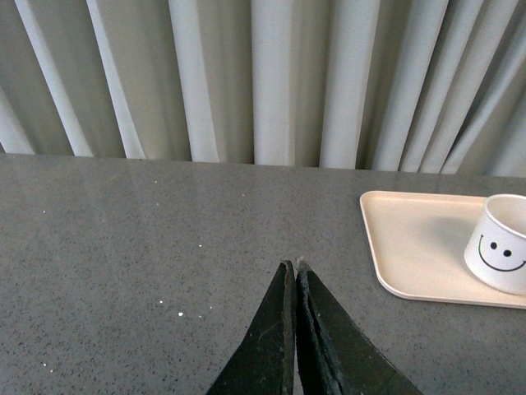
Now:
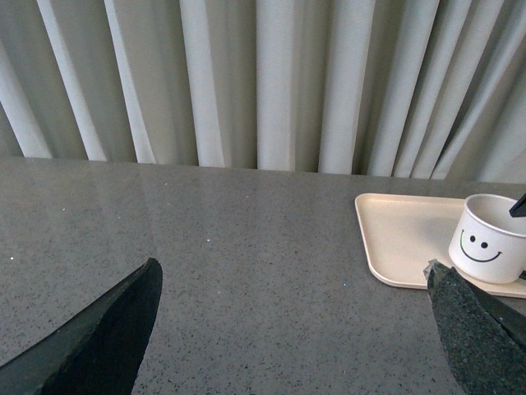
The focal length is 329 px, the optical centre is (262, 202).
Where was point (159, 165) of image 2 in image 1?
[148, 161]
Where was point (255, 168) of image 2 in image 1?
[251, 162]
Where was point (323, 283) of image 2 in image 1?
hidden
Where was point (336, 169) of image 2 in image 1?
[339, 163]
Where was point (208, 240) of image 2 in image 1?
[200, 246]
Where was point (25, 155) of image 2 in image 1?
[7, 151]
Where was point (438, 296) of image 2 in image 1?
on the gripper
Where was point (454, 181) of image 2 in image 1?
[465, 176]
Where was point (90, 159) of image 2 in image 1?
[76, 154]
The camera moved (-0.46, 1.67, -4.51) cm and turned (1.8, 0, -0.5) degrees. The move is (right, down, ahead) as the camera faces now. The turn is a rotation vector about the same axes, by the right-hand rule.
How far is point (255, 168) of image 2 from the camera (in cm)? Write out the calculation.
Match in image 1: (251, 162)
Lens distortion: small
Corrected for the turn = (251, 162) rotated by (-1.8, 0, 0.5) degrees = (251, 172)
Disparity in x = 251 - 255 = -4 px, too small to triangulate
Depth by eye ≈ 74.4 cm
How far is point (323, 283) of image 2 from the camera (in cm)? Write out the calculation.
Match in image 1: hidden, so can't triangulate
Depth by eye ≈ 42.1 cm
